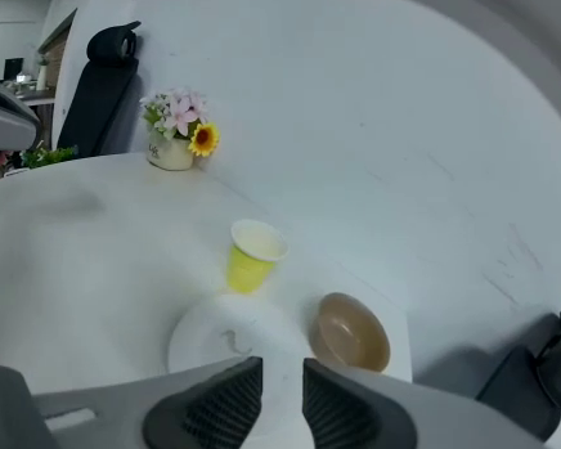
Operator: Which one is less deep in the scene, pixel [133, 283] or pixel [278, 102]?
Robot: pixel [133, 283]
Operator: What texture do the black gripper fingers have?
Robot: Ridged, with parallel grooves
Operator: how far apart the plate seen at [221, 335] and pixel [133, 283]
Robot: 12.0 cm
Operator: What distance separates pixel [308, 152] from the camera?
Robot: 40.7 cm
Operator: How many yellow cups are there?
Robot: There is one yellow cup.
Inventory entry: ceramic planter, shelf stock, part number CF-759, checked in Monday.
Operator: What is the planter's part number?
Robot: The planter's part number is CF-759.
Operator: I need the depth offset of pixel [266, 327] relative to the plate seen at [221, 335], please.
Robot: 3.1 cm
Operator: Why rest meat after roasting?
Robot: Resting lets the juices settle back through the meat so fewer run out when it is carved.
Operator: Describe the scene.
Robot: A white table stands against a white wall, with a white plate, a yellow cup and a brown bowl on it. Further back is a pot of flowers, with a dark chair beyond it. Black ridged gripper fingers show at the bottom of the view.
